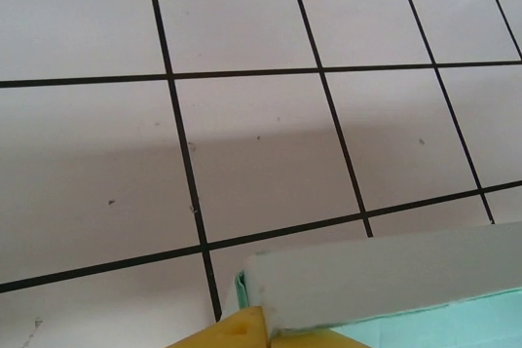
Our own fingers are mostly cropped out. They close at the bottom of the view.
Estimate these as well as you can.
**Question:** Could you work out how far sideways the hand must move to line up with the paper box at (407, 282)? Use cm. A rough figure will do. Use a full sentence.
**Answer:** The horizontal offset in the image from the tool tip to the paper box at (407, 282) is 4 cm to the right.

